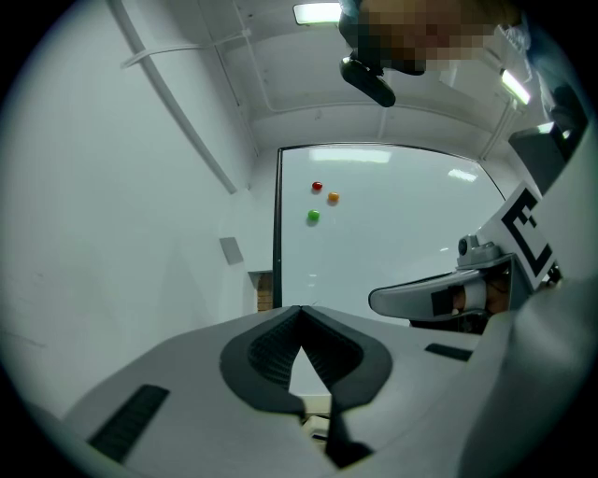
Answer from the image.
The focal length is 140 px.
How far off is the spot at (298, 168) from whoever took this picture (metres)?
0.43
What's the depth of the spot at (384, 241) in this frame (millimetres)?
297
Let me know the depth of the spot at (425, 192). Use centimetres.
34
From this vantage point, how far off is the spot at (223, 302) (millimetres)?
899
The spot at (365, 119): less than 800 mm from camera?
no
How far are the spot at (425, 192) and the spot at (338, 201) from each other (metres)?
0.29
